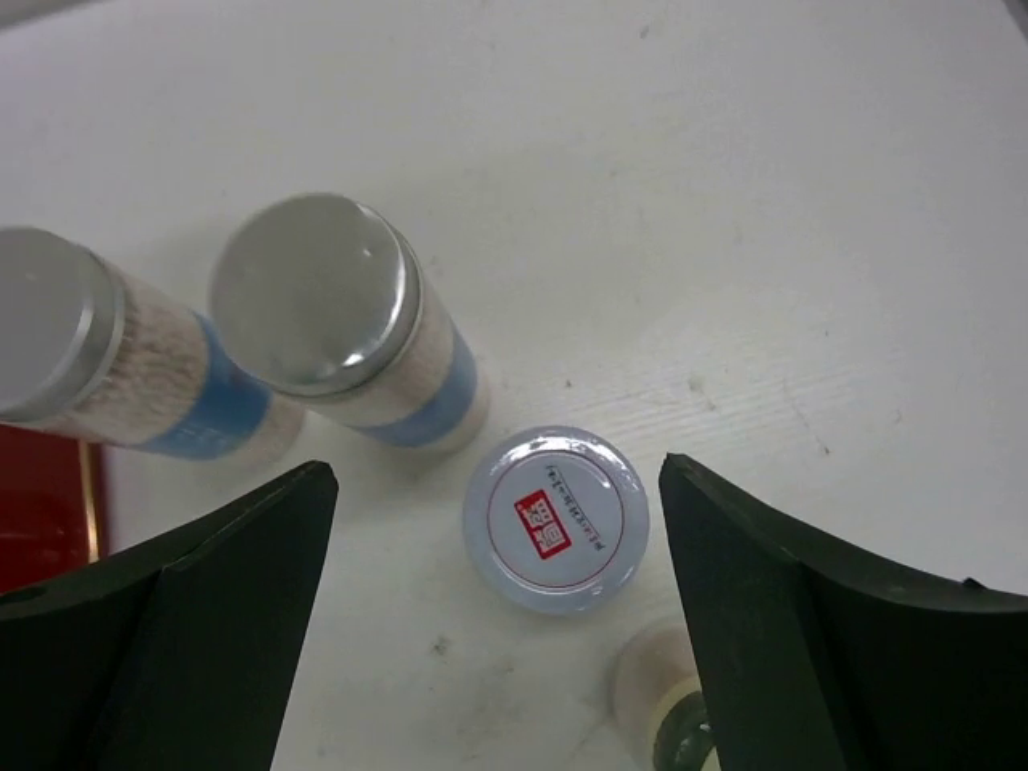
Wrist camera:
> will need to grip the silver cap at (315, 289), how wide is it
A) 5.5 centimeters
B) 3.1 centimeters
A
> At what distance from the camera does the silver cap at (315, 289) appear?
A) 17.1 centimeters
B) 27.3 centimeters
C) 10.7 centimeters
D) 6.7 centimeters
A
